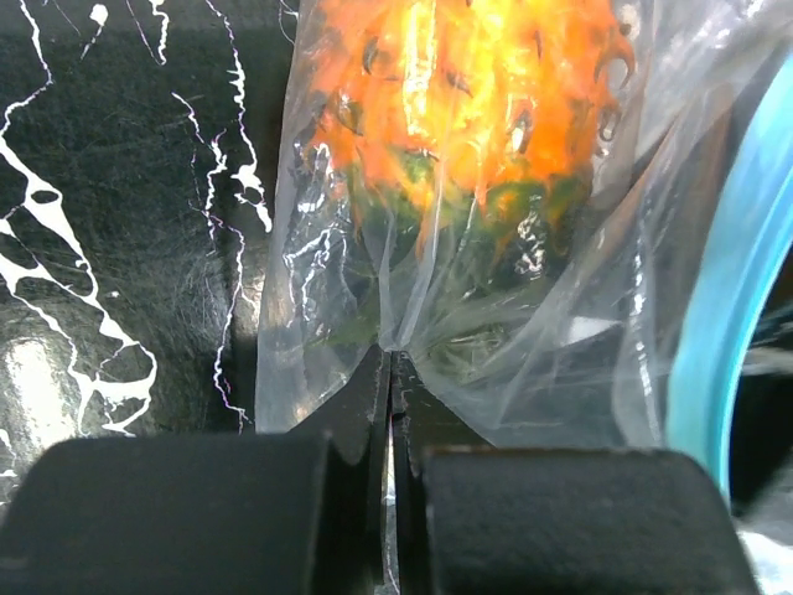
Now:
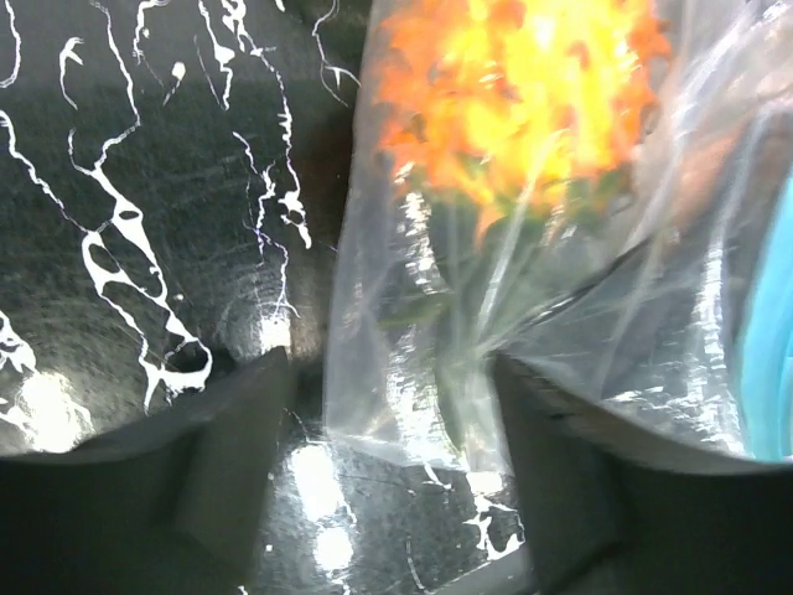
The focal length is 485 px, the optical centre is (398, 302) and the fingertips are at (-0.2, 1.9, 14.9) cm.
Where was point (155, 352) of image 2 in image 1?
[87, 360]
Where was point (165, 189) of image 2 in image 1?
[89, 163]
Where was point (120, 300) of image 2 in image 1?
[40, 300]
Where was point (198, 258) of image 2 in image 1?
[135, 247]
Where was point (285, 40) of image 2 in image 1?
out of view
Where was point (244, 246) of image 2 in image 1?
[191, 231]
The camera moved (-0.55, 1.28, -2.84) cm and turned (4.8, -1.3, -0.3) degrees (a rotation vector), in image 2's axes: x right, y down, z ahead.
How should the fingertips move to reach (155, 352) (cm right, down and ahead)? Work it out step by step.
Match in image 1: (87, 360)
Lens distortion: small
With the camera's turn undone = (87, 360) rotated by (-4.8, 1.3, 0.3) degrees = (98, 399)
Parallax in x = 98 − 155 = -57 px
Pixels from centre = 98 − 398 = -300 px
Depth = (focal length × move right − pixels from centre × move ahead) / parallax = (485 × (-0.55) − (-300) × (-2.84)) / (-57) = (-266.75 − 852) / (-57) = -1118.75 / (-57) = 19.6 cm
Right of the camera = (x − centre x) × depth / focal length = (155 − 398) × 19.6 / 485 = -9.8 cm
Down from the camera = (y − centre y) × depth / focal length = (352 − 302) × 19.6 / 485 = 2.0 cm
Offset = (right, down, depth) − fingertips = (-9.8, 2.0, 19.6) − (-0.2, 1.9, 14.9) = (-9.6, 0.1, 4.7) cm
If I closed now, would that point be between the fingertips? no
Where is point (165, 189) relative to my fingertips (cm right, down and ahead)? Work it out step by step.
Match in image 1: (89, 163)
Lens distortion: small
With the camera's turn undone = (89, 163) rotated by (-4.8, 1.3, 0.3) degrees = (111, 206)
Parallax in x = 111 − 165 = -54 px
Pixels from centre = 111 − 398 = -287 px
Depth = (focal length × move right − pixels from centre × move ahead) / parallax = (485 × (-0.55) − (-287) × (-2.84)) / (-54) = (-266.75 − 815.08) / (-54) = -1081.83 / (-54) = 20.0 cm
Right of the camera = (x − centre x) × depth / focal length = (165 − 398) × 20.0 / 485 = -9.6 cm
Down from the camera = (y − centre y) × depth / focal length = (189 − 302) × 20.0 / 485 = -4.7 cm
Offset = (right, down, depth) − fingertips = (-9.6, -4.7, 20.0) − (-0.2, 1.9, 14.9) = (-9.4, -6.6, 5.1) cm
If I closed now, would that point be between the fingertips? no
